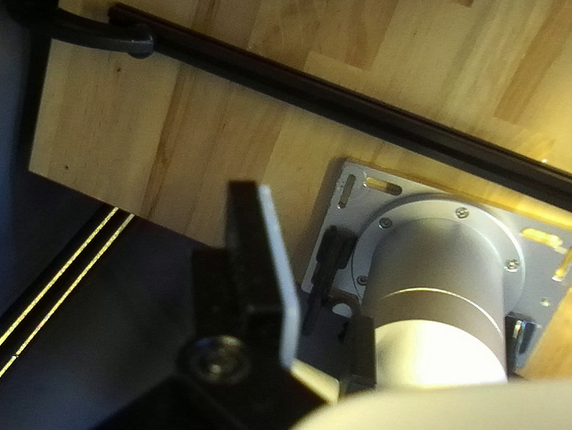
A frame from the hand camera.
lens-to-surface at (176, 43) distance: 596 millimetres.
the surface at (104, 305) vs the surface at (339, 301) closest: The surface at (339, 301).
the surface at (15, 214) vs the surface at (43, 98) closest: The surface at (43, 98).
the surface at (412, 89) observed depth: 596 millimetres.
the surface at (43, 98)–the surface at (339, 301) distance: 300 millimetres.
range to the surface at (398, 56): 586 millimetres.
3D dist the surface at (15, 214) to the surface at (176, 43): 283 millimetres.
